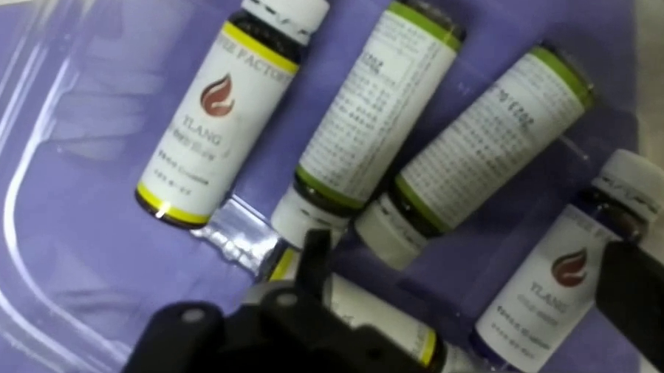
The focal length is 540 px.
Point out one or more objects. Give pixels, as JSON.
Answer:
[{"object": "clear container", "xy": [12, 179]}]

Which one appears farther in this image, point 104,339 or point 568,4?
point 104,339

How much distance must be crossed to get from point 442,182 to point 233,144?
62mm

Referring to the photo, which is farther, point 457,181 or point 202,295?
point 202,295

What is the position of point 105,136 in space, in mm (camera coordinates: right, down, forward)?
(-73, -16, 182)

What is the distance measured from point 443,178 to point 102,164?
11.2 centimetres

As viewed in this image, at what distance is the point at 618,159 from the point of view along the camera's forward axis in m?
0.160

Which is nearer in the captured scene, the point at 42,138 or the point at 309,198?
the point at 309,198

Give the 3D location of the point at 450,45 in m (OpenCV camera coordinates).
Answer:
(0.033, -0.040, 0.151)

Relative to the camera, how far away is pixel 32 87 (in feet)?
0.592

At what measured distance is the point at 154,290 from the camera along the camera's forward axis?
7.58 inches

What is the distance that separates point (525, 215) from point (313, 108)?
79mm

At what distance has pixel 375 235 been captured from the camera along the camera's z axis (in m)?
0.163

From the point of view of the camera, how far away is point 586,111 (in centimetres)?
16.9

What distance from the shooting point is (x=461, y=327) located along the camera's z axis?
182 mm

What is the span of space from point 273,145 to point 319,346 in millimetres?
94

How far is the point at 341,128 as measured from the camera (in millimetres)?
153

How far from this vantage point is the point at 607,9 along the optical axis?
163mm
